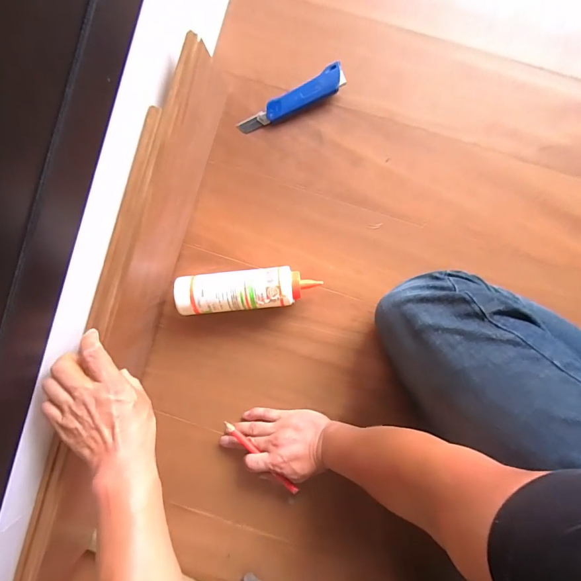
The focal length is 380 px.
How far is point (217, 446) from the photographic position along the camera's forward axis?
2.005ft

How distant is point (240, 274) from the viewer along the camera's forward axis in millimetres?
547

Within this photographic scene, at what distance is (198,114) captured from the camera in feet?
1.715

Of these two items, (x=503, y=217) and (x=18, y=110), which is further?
(x=503, y=217)

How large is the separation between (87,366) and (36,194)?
18.7cm

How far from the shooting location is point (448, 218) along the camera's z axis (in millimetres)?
592

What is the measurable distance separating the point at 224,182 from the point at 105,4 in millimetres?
274

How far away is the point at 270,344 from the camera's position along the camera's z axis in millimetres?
612

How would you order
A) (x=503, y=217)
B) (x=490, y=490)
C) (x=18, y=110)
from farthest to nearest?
(x=503, y=217) > (x=18, y=110) > (x=490, y=490)

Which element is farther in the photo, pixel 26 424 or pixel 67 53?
pixel 26 424

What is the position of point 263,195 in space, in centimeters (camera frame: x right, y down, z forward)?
(-4.2, -14.9, 59.9)

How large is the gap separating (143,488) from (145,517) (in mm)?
26

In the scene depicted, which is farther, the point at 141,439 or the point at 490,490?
the point at 141,439

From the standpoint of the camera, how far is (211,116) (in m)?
0.565

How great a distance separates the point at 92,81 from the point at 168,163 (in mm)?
131

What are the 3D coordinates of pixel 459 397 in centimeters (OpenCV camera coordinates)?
(18.7, 11.8, 42.1)

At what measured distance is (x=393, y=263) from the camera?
0.596 metres

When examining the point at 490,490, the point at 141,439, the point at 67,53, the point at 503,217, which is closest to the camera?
the point at 490,490

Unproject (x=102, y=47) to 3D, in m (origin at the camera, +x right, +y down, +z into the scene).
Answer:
(-0.178, -0.230, 0.360)

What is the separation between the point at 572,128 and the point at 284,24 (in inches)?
18.52

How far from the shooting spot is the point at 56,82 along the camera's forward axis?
0.329 m

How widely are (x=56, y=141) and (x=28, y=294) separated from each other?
0.478 ft

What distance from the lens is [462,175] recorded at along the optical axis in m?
0.577
